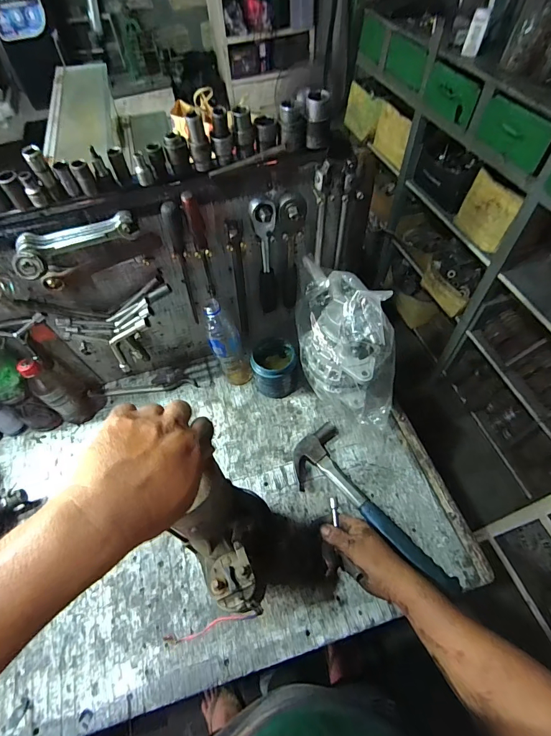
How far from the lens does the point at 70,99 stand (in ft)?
2.63

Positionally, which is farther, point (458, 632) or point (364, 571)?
point (364, 571)

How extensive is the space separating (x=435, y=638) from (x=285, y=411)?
0.43 m

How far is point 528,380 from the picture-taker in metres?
1.30

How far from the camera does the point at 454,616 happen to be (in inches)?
17.71

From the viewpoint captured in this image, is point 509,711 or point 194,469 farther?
point 509,711

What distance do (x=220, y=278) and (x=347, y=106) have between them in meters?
1.61

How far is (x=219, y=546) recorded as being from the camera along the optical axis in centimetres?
44.5

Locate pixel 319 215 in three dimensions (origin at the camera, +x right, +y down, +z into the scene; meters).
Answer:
(0.071, -0.248, 0.597)

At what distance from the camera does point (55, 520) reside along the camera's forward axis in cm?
24.1

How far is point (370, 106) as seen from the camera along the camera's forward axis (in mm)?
1628

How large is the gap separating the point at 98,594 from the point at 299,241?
2.262 feet

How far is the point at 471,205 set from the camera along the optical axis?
4.174ft

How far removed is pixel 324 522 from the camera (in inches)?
23.08

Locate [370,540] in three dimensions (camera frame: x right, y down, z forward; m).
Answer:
(0.136, 0.248, 0.527)

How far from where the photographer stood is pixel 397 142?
1536 mm

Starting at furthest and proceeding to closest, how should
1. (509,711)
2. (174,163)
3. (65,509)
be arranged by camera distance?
(174,163) > (509,711) > (65,509)

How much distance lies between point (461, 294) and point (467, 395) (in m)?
0.45

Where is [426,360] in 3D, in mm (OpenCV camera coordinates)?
(723, -37, 1761)

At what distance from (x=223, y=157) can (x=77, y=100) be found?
21.34 inches

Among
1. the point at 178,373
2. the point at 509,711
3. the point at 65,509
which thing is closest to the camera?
the point at 65,509

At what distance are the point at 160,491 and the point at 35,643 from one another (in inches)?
20.11
